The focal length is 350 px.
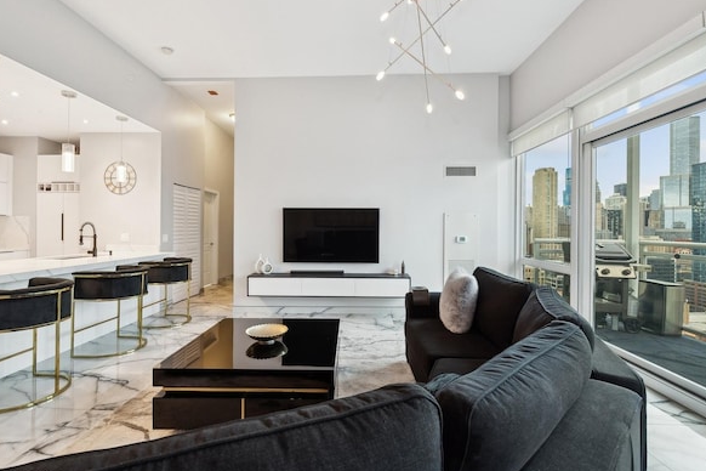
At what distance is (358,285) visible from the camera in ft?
14.9

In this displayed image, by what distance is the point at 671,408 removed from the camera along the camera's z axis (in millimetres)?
2333

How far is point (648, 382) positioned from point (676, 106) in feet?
6.59

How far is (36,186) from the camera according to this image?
5.51m

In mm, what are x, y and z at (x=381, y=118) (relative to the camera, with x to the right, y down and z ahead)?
(396, -1649, 4840)

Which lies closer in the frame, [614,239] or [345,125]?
[614,239]

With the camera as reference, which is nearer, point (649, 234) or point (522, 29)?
point (649, 234)

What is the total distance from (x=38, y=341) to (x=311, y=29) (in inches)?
154

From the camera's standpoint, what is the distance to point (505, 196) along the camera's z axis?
488 centimetres

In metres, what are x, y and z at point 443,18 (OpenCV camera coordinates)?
(0.92, -2.21, 3.51)

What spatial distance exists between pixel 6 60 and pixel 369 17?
127 inches

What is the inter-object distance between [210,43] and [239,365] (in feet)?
12.3

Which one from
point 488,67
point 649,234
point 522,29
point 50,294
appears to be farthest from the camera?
point 488,67

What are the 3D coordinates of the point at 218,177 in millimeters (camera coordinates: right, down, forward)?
(-2841, -1224, 7224)

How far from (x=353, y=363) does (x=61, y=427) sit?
197cm

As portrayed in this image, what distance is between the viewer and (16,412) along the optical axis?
2.15 metres

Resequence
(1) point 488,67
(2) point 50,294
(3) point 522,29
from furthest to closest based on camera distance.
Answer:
(1) point 488,67 → (3) point 522,29 → (2) point 50,294

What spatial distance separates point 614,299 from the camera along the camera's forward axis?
3206 mm

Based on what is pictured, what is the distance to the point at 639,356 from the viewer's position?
9.51 feet

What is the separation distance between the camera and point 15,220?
5.55 m

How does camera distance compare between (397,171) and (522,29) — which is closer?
(522,29)

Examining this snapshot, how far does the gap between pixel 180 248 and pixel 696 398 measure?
19.4 feet

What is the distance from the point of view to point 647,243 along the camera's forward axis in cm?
275
